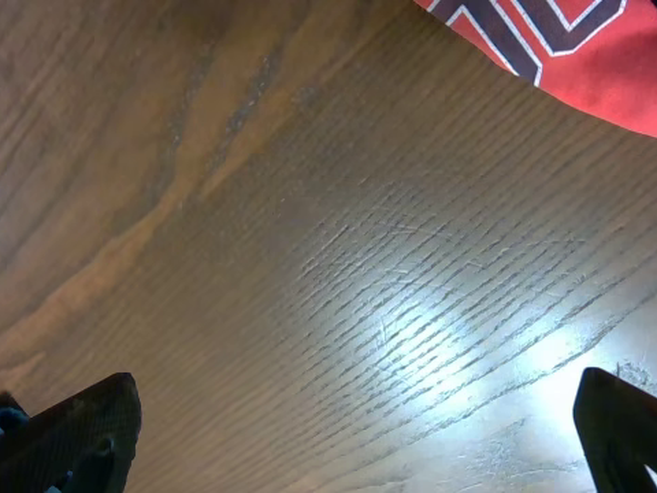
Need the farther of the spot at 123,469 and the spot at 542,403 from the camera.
the spot at 542,403
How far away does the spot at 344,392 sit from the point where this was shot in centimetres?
22.7 centimeters
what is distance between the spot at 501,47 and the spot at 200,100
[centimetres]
12.3 centimeters
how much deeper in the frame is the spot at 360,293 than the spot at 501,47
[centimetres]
5.3 centimeters
